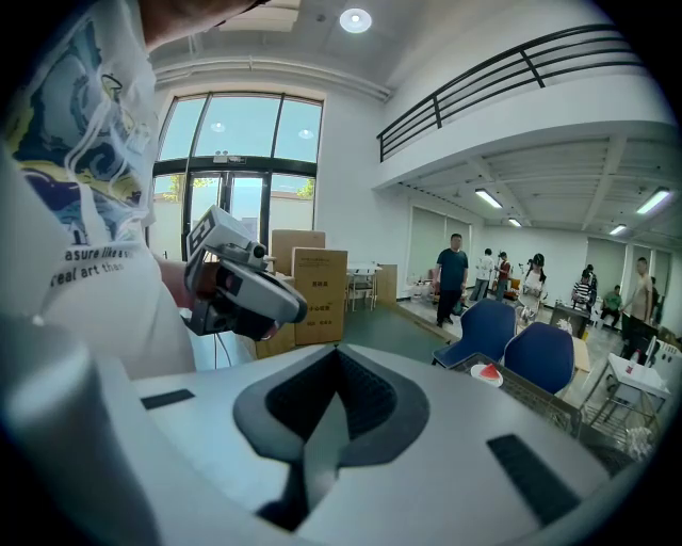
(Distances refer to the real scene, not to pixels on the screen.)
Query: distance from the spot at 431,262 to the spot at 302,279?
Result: 379 centimetres.
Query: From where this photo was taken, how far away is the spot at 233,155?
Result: 224 centimetres.
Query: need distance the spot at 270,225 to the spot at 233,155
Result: 151 centimetres.
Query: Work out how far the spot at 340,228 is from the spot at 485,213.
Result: 482 centimetres.
